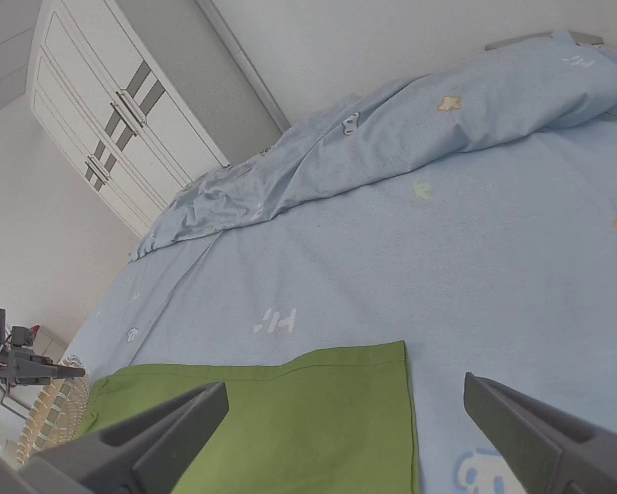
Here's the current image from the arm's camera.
Point (x=139, y=373) nearer to the lens than point (x=407, y=270)? Return JSON.
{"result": false}
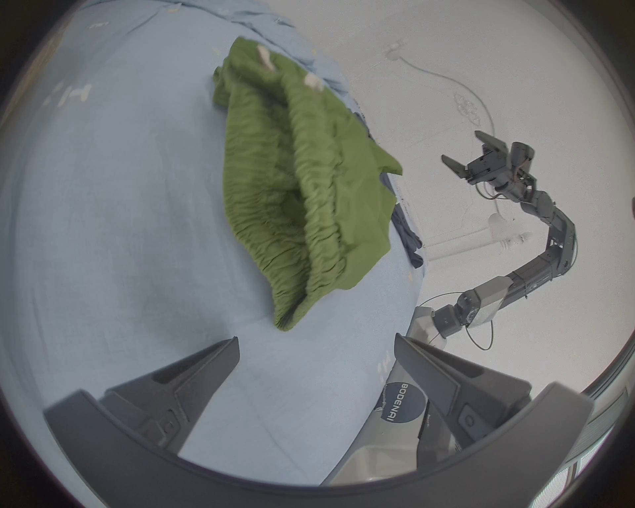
Point (x=312, y=350) nearer to the lens than point (x=262, y=353)? Return JSON.
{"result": false}
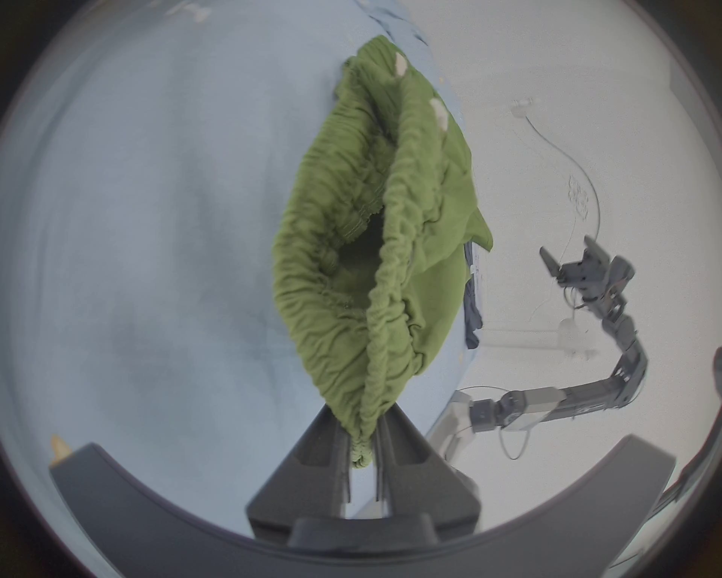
Point (x=284, y=403) nearer to the lens than point (x=480, y=124)? Return JSON.
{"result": true}
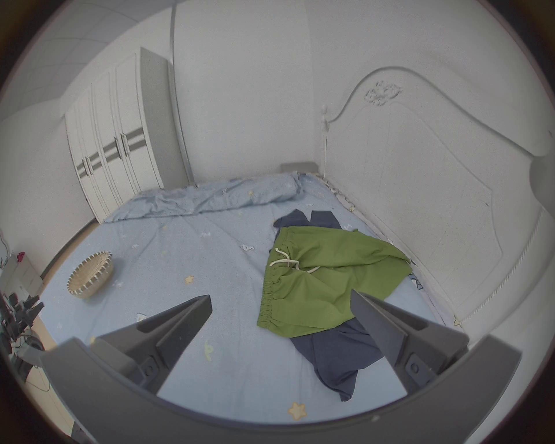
Point (x=345, y=285) nearer to the lens than point (x=219, y=158)? Return JSON.
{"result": true}
